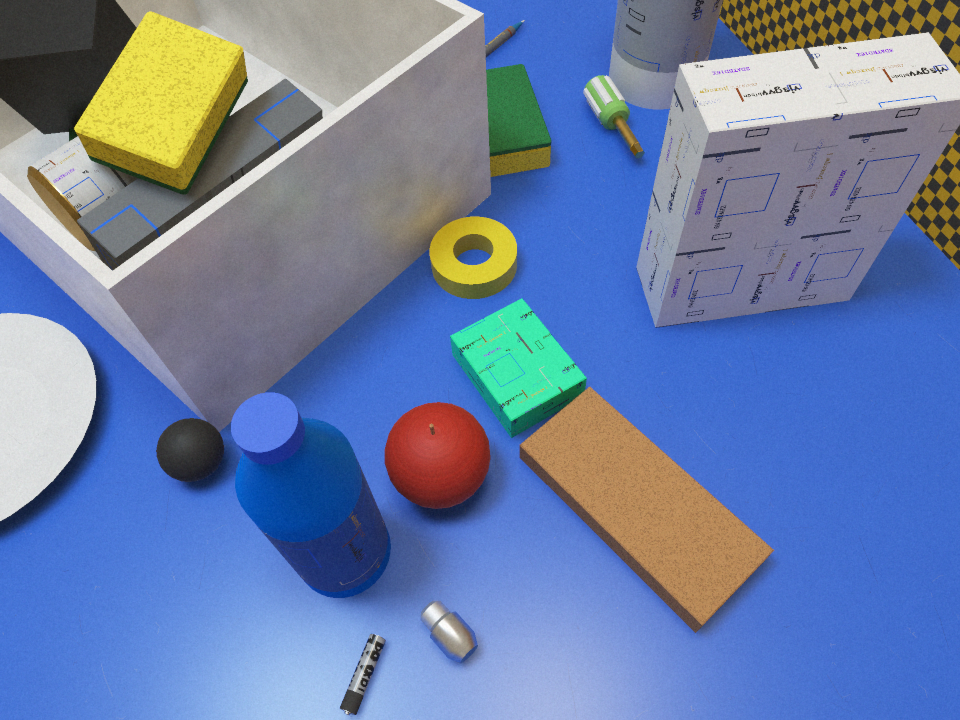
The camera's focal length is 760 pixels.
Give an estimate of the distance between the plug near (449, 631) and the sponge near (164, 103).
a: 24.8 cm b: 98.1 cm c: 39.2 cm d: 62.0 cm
c: 39.2 cm
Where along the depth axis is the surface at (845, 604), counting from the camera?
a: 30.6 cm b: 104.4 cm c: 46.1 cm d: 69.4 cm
c: 46.1 cm
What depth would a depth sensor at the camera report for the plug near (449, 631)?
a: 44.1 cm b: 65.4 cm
a: 44.1 cm
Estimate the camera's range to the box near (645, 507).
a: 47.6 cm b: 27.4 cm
a: 47.6 cm
